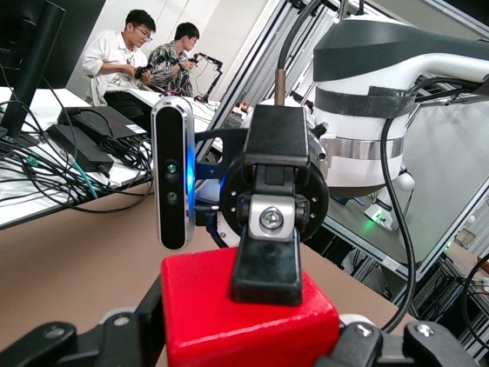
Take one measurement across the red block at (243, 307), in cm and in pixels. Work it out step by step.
Actual size ≈ 5.3 cm
Edges: (164, 307), (334, 307)
Size in the image = 334 - 164 = 170 px
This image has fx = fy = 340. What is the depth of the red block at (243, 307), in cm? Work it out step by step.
Distance = focal length × actual size / size in the image = 340 × 5.3 / 170 = 10.6 cm
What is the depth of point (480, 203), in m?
1.719
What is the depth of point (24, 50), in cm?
76.1
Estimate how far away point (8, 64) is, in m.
0.741
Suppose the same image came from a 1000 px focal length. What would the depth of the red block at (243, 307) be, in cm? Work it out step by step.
Distance = focal length × actual size / size in the image = 1000 × 5.3 / 170 = 31.2 cm
